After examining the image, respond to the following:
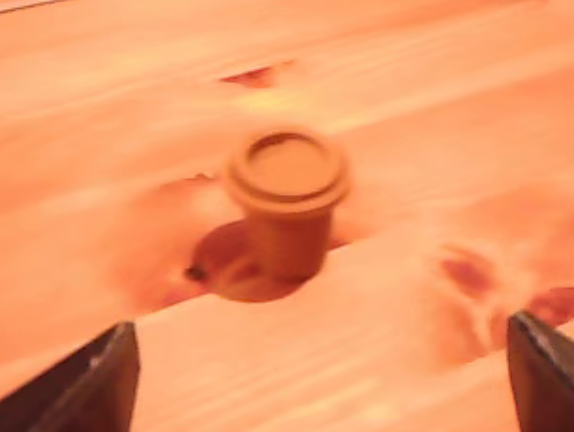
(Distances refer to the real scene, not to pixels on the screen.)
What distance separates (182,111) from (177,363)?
101 millimetres

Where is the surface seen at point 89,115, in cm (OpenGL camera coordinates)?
(-6.3, 3.2, -26.6)

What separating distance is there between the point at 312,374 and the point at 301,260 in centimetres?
2.8

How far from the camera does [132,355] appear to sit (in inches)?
4.95

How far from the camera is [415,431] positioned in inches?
7.03

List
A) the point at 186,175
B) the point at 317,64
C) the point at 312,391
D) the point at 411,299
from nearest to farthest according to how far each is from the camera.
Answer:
the point at 312,391 → the point at 411,299 → the point at 186,175 → the point at 317,64

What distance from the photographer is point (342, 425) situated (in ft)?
0.588

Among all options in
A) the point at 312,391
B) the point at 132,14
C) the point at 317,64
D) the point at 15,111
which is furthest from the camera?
the point at 132,14

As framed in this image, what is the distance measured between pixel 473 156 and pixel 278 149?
74 mm

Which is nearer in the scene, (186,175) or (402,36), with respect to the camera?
(186,175)

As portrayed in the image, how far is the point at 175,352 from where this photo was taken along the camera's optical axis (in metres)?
0.194

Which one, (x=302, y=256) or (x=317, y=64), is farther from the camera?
(x=317, y=64)

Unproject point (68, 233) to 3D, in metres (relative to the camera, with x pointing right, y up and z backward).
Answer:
(-0.058, -0.005, -0.225)

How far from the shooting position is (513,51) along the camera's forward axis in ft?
0.972

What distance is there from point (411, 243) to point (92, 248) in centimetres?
8.3

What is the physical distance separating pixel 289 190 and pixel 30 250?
75 mm

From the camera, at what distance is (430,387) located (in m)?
0.187

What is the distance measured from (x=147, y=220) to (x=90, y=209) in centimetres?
1.7

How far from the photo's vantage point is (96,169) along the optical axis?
0.805 feet

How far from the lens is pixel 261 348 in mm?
195

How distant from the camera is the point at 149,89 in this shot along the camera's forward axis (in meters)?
0.278

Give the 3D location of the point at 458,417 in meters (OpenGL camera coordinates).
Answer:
(0.036, -0.042, -0.181)

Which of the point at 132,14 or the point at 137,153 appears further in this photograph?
the point at 132,14
